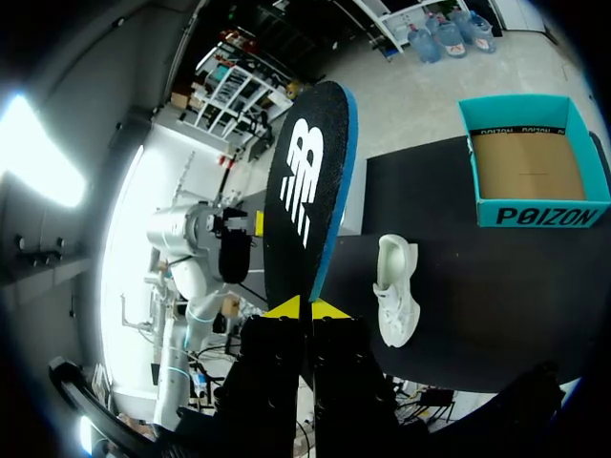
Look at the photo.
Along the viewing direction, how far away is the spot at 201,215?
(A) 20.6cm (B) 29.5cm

B

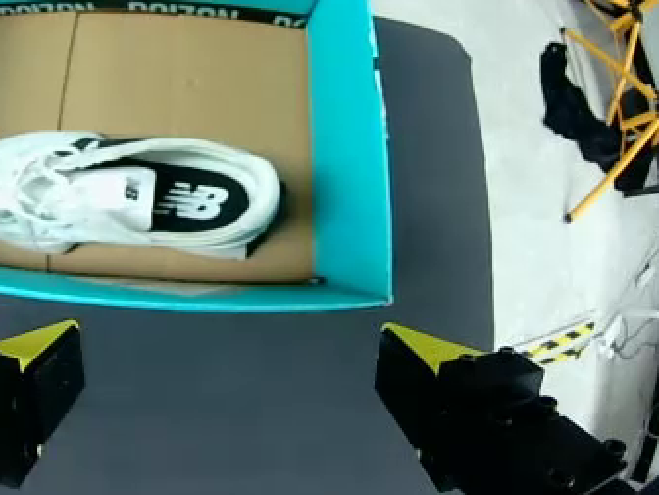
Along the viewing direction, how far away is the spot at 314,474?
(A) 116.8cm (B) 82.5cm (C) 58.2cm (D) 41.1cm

D

